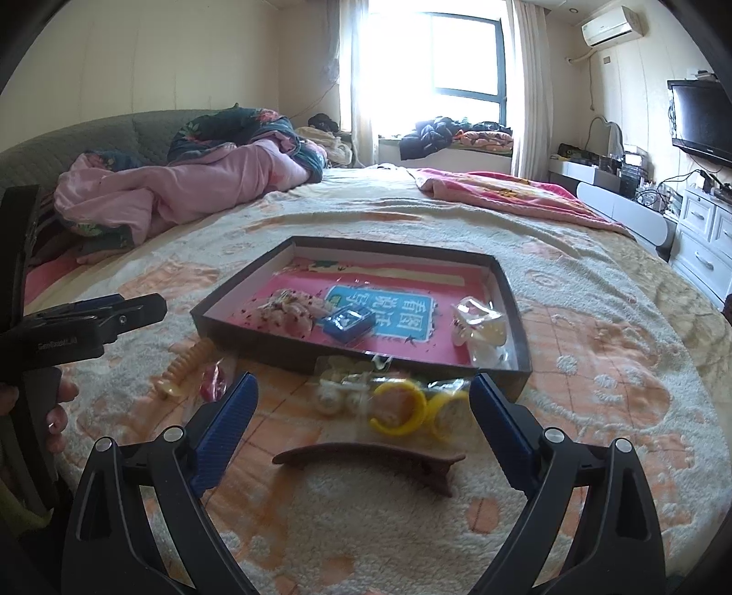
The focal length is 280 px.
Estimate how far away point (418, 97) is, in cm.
257.1
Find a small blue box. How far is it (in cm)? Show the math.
Location: (347, 321)
Opposite edges: (329, 335), (371, 310)
Span in pixels = sqrt((371 - 329)**2 + (335 - 310)**2) = 49 px
Real span ~ 4.5 cm
Distance = focal length * real span / span in pixels = 280 * 4.5 / 49 = 25.7 cm
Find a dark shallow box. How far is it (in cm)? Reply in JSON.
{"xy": [242, 337], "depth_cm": 22.2}
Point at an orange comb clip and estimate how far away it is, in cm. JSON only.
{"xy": [184, 369], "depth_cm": 20.1}
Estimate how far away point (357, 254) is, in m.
0.402
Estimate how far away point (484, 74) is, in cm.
231.4
